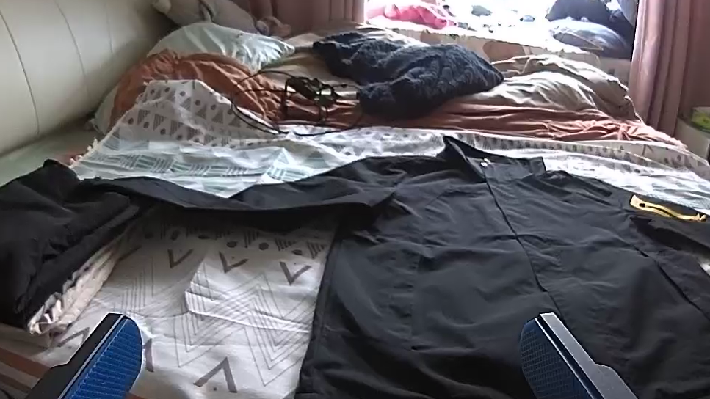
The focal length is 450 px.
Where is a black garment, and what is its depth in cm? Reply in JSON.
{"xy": [404, 79], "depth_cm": 118.0}
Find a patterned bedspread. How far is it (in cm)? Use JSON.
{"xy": [220, 298], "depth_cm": 48.5}
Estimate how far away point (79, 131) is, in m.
1.103
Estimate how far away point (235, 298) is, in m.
0.493
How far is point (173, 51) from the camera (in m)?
1.268
